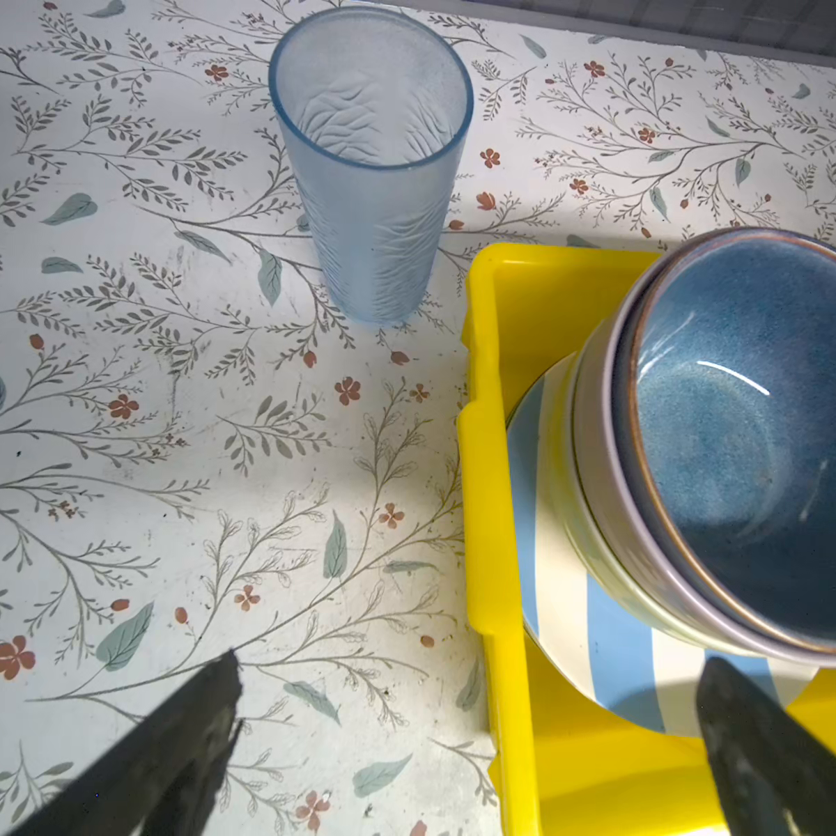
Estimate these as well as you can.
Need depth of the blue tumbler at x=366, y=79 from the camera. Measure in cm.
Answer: approx. 22.8 centimeters
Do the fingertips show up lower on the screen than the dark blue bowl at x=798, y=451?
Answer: yes
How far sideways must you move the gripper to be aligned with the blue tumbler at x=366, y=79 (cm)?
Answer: left 4.3 centimeters
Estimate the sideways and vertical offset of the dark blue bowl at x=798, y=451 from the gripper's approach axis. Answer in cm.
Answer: right 15.9 centimeters, down 2.4 centimeters
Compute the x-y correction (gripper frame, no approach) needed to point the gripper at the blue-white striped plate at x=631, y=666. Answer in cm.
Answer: right 8.5 centimeters, down 12.0 centimeters
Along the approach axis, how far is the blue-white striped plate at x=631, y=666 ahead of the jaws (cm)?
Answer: approx. 9.4 centimeters
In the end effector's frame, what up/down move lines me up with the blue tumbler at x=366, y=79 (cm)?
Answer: up 12.3 centimeters
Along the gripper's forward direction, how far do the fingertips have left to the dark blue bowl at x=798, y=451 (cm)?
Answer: approx. 12.7 centimeters
